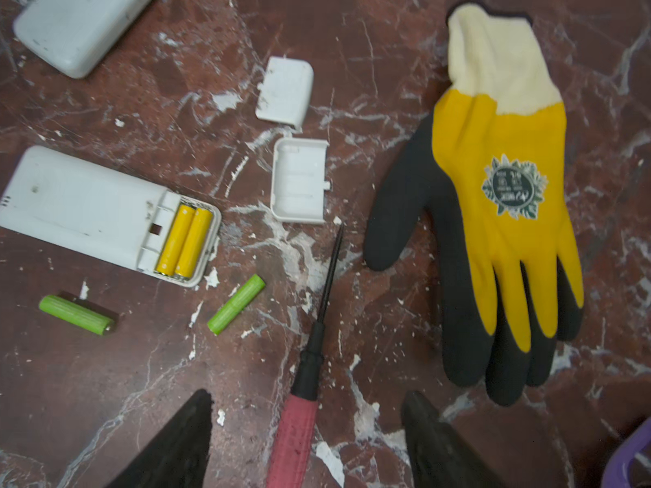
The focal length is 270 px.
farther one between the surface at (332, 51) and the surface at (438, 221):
the surface at (332, 51)
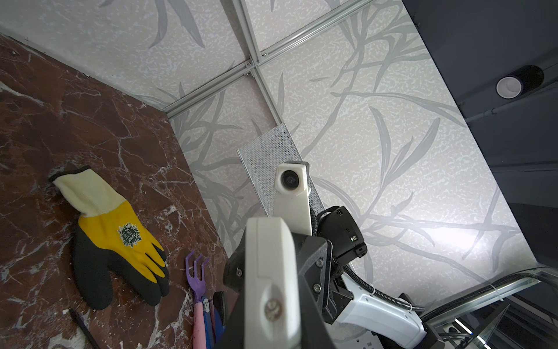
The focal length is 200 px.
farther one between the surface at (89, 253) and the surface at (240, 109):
the surface at (240, 109)
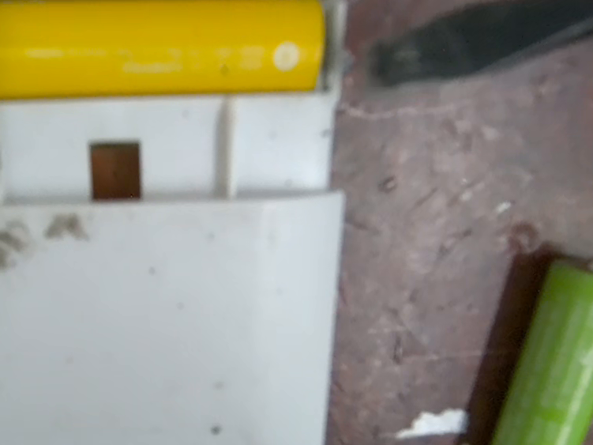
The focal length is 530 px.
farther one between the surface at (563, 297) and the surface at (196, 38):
the surface at (563, 297)
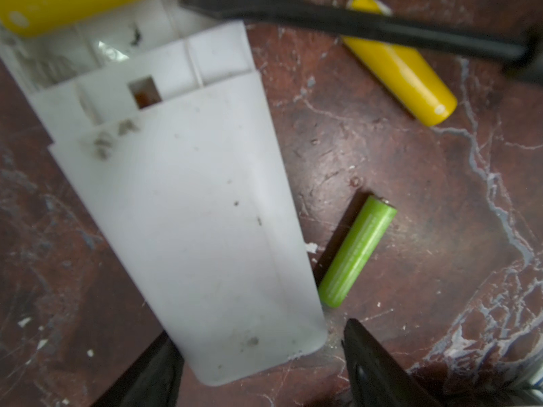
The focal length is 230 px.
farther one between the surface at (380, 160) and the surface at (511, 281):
the surface at (511, 281)
